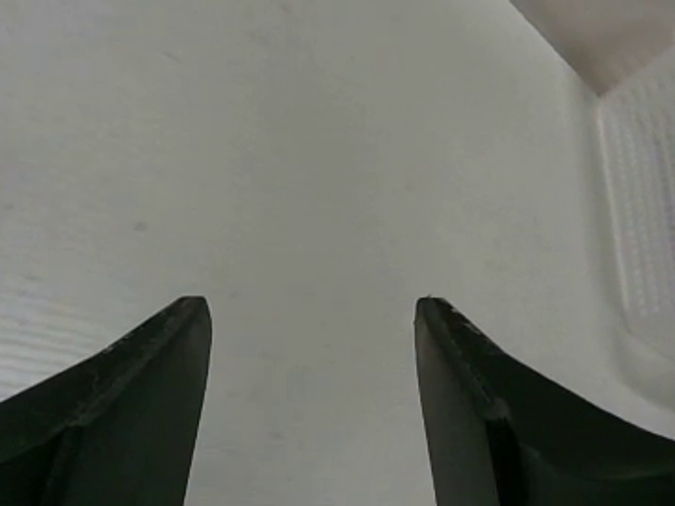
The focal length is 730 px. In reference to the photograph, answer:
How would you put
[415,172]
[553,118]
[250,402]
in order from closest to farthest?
[250,402]
[415,172]
[553,118]

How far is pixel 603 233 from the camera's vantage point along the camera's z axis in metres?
0.718

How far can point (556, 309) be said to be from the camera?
59.0 centimetres

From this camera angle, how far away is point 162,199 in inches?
12.12

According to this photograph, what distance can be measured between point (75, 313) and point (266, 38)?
0.193 m

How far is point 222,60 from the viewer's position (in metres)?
0.356

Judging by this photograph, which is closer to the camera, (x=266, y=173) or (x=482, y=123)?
(x=266, y=173)

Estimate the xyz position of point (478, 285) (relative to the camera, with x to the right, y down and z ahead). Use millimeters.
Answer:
(97, 22, 499)

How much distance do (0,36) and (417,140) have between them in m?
0.281

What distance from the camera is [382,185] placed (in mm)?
438

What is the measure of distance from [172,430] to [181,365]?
0.012 m

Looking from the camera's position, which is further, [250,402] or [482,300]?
[482,300]

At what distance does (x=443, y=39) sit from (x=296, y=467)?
0.354 m

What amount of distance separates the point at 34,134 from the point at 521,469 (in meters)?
0.247

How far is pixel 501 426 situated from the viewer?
0.081 metres

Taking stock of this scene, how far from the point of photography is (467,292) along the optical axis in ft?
1.592

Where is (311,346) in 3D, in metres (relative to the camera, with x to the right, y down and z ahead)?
(-0.013, 0.046, 0.357)

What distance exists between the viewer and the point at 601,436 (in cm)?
7.7

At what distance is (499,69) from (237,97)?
333 millimetres

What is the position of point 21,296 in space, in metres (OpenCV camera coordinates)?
(-0.110, 0.015, 0.251)

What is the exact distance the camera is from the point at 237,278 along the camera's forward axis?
33.0 centimetres

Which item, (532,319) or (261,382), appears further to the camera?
(532,319)

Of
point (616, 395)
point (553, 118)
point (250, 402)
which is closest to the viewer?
point (250, 402)
